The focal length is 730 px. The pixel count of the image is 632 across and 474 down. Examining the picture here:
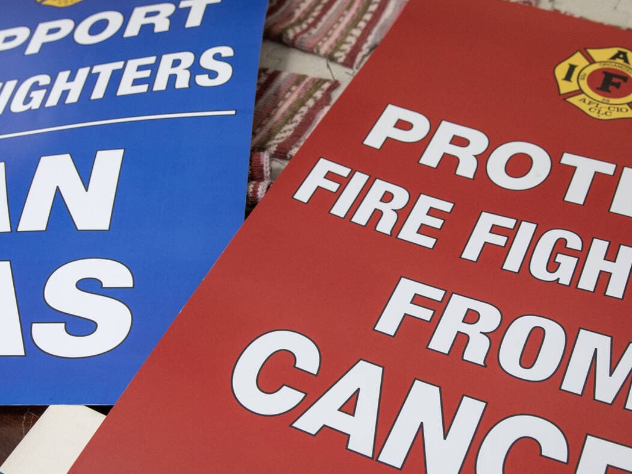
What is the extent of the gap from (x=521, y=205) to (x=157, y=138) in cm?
36

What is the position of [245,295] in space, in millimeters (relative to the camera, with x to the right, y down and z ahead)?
(-60, 50, 622)

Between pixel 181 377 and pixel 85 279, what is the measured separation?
0.46 feet

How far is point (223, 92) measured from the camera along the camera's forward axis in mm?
761

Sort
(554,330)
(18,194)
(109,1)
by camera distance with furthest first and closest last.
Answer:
(109,1) → (18,194) → (554,330)

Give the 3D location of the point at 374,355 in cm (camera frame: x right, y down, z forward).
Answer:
(5, 9, 58)

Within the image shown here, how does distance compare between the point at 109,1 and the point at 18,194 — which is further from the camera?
the point at 109,1

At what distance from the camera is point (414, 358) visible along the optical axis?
1.88ft

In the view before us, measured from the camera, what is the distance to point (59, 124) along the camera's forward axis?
0.78m

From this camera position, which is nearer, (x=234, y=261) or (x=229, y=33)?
(x=234, y=261)

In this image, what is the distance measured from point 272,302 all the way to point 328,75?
12.8 inches

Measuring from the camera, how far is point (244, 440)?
0.55 m

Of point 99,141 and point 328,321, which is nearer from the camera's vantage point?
point 328,321

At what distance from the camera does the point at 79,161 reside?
0.74 m

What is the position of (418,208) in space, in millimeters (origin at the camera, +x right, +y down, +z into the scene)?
(94, -26, 669)

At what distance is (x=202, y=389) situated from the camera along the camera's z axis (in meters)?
0.57

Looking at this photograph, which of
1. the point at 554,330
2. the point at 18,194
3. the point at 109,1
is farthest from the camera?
the point at 109,1

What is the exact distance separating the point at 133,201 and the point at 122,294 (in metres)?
0.10

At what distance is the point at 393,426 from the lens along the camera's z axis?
0.54 m

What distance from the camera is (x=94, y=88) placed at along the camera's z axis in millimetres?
813

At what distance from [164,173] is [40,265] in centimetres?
14

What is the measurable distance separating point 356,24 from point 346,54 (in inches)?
2.2

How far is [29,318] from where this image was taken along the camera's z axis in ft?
2.08
